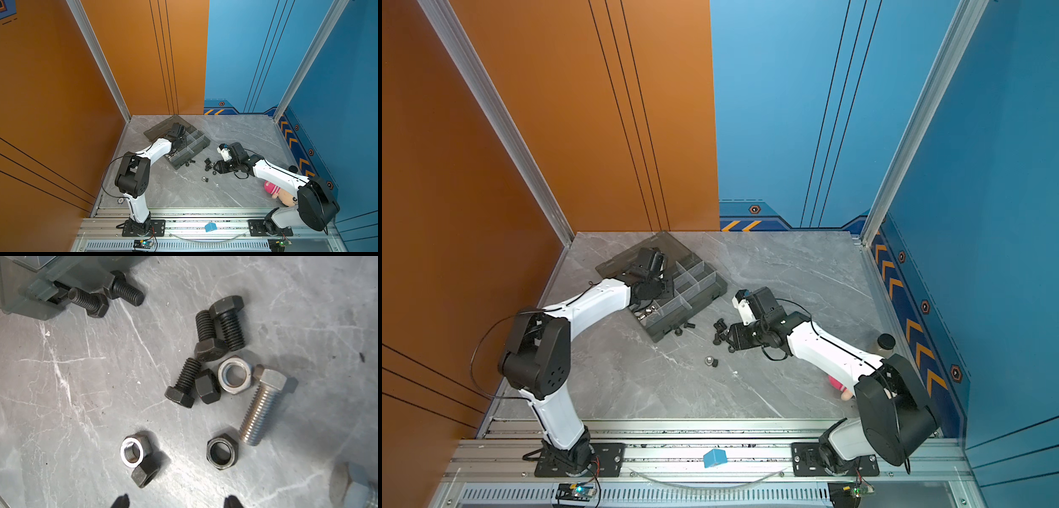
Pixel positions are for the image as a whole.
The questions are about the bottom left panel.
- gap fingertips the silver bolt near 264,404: 8.6 cm
